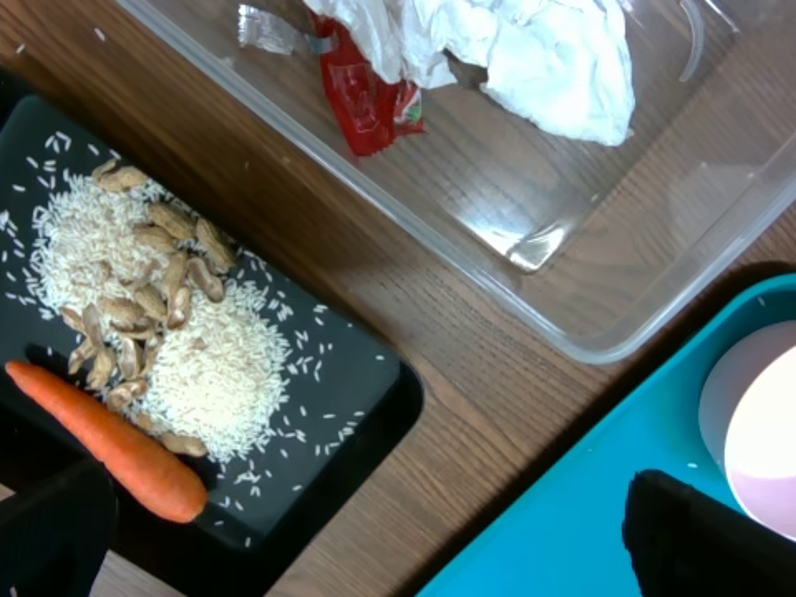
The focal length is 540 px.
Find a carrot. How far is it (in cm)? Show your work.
Location: (165, 486)
Endpoints: (14, 360), (198, 513)
Span in the image = sqrt((198 - 14)^2 + (513 - 360)^2) = 239 px
Actual span ≈ 13.4 cm
Depth = focal length * actual span / span in the image = 540 * 13.4 / 239 = 30.3 cm
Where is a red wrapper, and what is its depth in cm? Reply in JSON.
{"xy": [375, 106], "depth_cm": 23.7}
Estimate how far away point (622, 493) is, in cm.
32.6
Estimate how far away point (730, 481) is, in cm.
27.0
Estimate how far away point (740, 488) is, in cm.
28.8
